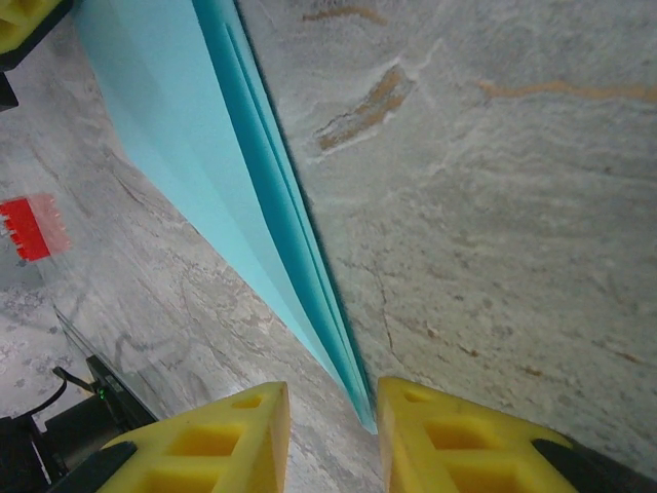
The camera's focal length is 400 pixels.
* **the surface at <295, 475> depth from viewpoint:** 15.4 cm
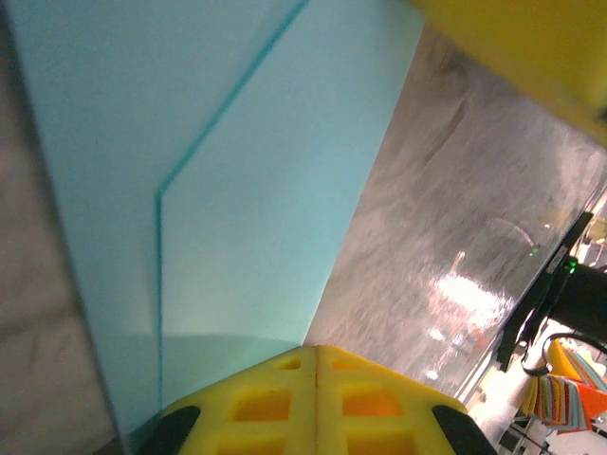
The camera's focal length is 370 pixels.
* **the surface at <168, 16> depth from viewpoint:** 4.3 cm
